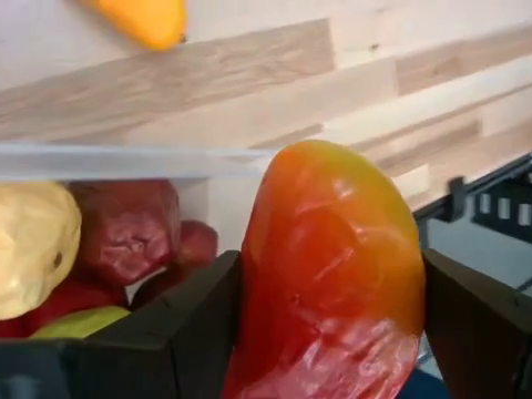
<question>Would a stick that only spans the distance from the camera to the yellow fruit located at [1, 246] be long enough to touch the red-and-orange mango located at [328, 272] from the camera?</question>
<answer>Yes.</answer>
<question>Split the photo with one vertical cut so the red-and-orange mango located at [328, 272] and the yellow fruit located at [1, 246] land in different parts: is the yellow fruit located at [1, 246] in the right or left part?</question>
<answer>Left.</answer>
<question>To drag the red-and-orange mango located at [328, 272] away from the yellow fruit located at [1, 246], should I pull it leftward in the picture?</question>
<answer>No.</answer>
